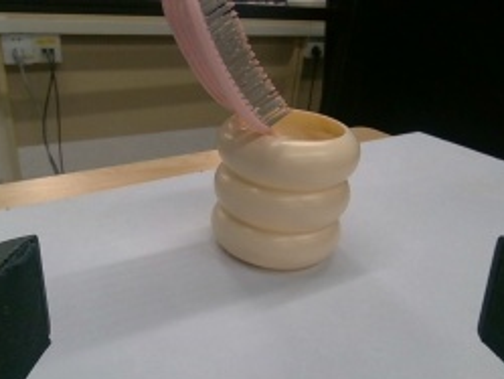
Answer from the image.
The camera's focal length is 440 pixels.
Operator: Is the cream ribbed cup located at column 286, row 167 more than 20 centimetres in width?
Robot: No
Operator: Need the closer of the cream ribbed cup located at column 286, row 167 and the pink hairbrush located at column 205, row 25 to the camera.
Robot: pink hairbrush
